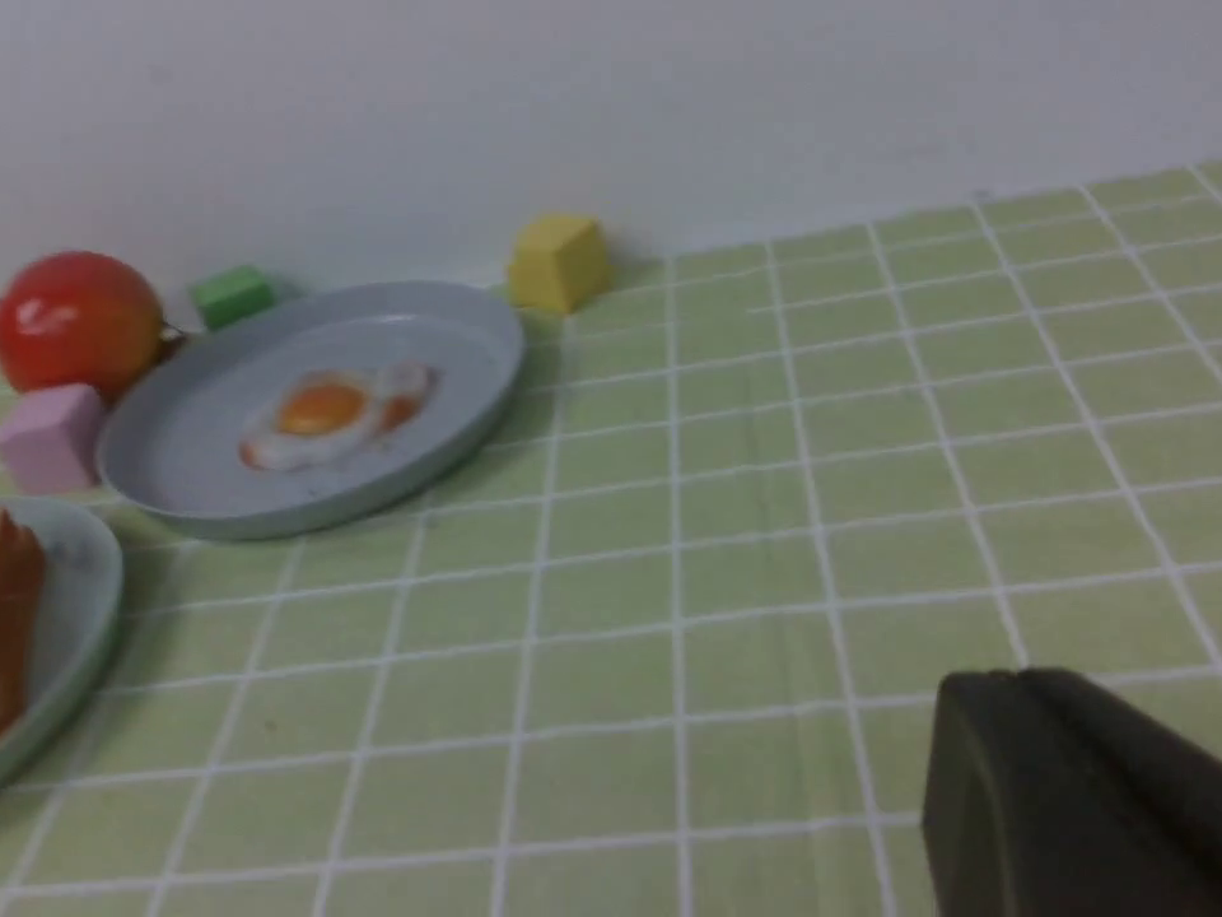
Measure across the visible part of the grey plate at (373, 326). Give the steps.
Physical span ≈ 18.5 cm
Edges: (116, 490), (522, 331)
Span in the image = sqrt((522 - 116)^2 + (490 - 331)^2) = 436 px
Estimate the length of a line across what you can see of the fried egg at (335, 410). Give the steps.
Physical span ≈ 9.0 cm
Edges: (240, 450), (430, 371)
Span in the image = sqrt((430 - 240)^2 + (450 - 371)^2) = 206 px
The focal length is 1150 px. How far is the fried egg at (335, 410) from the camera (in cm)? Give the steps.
Distance from the camera = focal length * physical span / span in the image = 1150 * 9.0 / 206 = 50.2 cm
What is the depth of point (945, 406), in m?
0.43
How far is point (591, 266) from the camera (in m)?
0.55
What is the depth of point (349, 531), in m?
0.44
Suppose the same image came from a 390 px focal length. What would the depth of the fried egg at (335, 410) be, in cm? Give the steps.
Distance from the camera = focal length * physical span / span in the image = 390 * 9.0 / 206 = 17.0 cm
